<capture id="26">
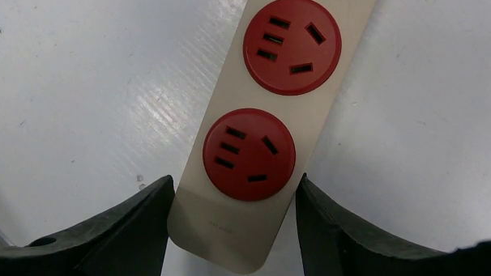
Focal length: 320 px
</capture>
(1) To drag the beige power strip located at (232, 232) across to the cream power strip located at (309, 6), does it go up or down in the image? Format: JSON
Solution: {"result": "up"}
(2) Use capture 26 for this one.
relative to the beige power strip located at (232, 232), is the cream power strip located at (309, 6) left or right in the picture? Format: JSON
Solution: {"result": "right"}
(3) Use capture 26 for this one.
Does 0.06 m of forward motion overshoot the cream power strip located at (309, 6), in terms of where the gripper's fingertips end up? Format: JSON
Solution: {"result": true}
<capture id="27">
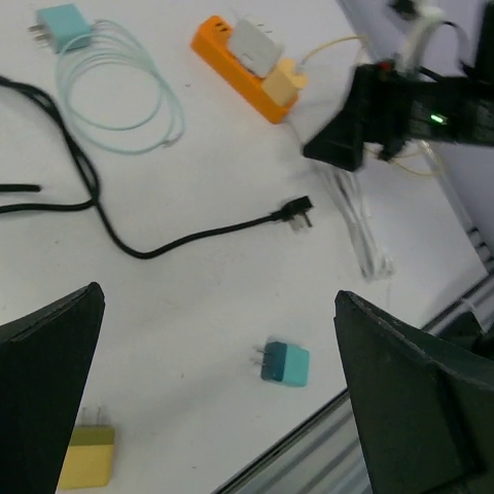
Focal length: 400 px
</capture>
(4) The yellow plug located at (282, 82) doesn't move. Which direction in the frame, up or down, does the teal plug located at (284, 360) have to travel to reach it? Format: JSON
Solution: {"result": "up"}
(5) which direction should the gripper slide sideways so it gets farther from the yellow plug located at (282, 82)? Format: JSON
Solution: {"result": "left"}
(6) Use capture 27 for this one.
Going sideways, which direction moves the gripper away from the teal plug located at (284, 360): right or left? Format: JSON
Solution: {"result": "left"}
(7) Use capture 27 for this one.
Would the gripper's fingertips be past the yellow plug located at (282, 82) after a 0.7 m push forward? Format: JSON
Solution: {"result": true}
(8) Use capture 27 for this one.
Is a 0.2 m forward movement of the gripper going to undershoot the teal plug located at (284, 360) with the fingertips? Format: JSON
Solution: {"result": false}
